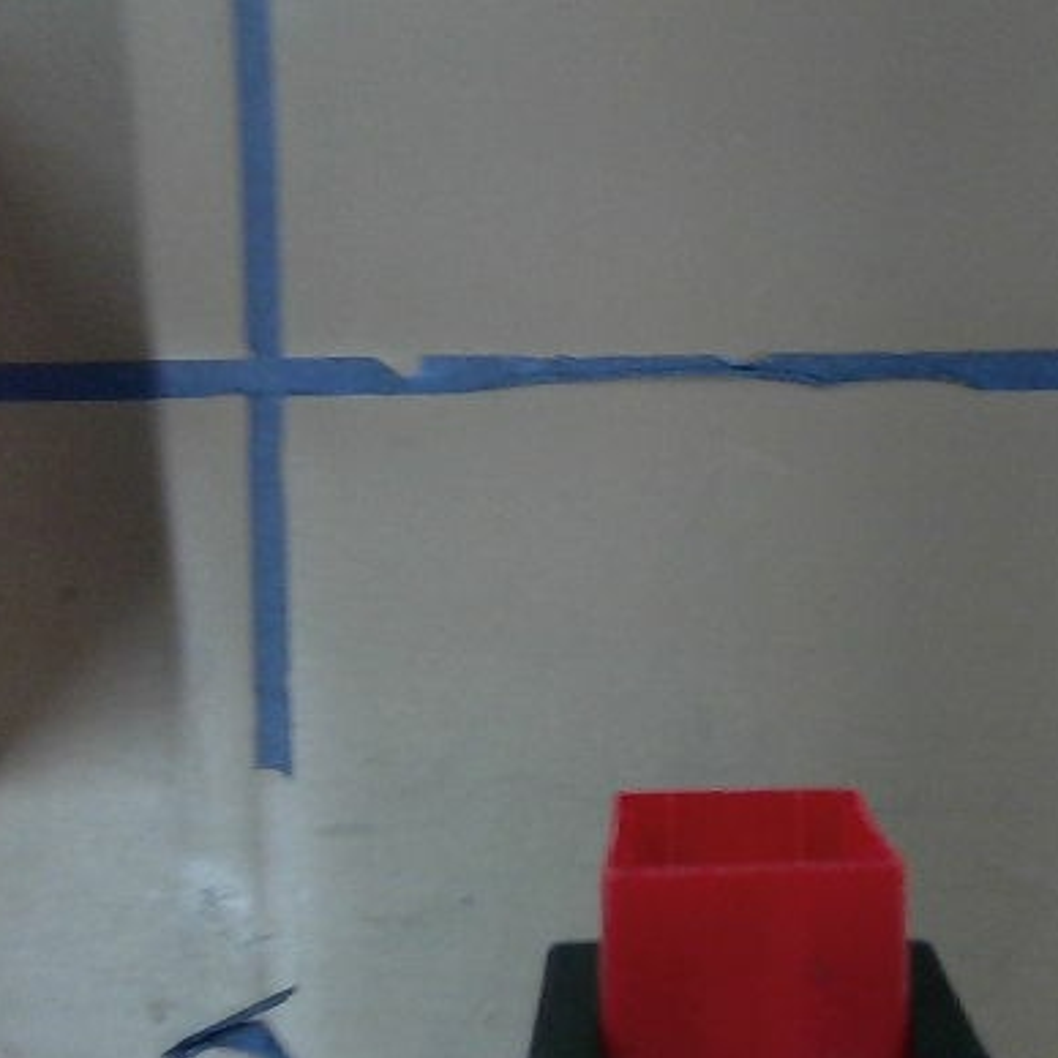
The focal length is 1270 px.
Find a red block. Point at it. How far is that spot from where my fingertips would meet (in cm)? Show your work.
Where the fingertips would meet: at (739, 1018), depth ≈ 16.0 cm
Red block: at (753, 955), depth ≈ 13.3 cm
Forward = object depth - fingertip depth = 13.3 - 16.0 = -2.7 cm
Right of the fingertips ≈ 0.0 cm
Down from the fingertips ≈ -1.6 cm
Total distance = √(forward² + right² + down²) = √((-2.7)² + 0.0² + (-1.6)²) = 3.1 cm
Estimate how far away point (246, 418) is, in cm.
33.2
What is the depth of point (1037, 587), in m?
0.317
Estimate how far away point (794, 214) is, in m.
0.317
